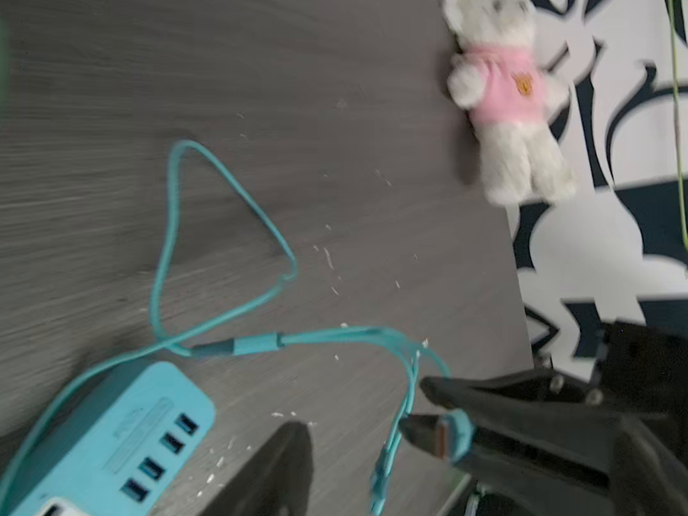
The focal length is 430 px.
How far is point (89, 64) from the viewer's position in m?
0.273

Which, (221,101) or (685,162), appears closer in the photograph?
(221,101)

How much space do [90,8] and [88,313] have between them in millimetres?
160

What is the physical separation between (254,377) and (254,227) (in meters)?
0.098

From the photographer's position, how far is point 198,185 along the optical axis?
0.312m

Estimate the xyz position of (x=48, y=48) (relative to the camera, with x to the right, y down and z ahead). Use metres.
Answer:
(-0.150, -0.105, 0.261)

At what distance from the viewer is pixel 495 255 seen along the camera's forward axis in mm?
615

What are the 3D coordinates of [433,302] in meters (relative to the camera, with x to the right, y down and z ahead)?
(0.106, 0.047, 0.494)

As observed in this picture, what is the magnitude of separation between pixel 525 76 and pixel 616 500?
1.875ft

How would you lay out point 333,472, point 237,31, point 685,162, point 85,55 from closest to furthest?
point 85,55 → point 237,31 → point 333,472 → point 685,162

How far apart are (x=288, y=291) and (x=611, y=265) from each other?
1.722ft

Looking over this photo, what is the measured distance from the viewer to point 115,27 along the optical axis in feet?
0.926

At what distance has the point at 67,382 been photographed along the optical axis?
262 mm

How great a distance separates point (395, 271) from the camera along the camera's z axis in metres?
0.450

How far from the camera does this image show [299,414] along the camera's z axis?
358mm

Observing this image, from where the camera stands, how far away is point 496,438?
0.132m

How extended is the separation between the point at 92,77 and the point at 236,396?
0.200 metres

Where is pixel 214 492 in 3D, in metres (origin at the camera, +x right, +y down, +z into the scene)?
(-0.073, 0.132, 0.312)

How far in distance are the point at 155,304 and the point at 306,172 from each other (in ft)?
0.482

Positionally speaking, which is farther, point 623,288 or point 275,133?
point 623,288

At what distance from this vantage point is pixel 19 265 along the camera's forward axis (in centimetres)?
25.1

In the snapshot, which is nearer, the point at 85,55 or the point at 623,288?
the point at 85,55

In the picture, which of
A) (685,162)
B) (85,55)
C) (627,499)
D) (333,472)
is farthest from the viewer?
(685,162)
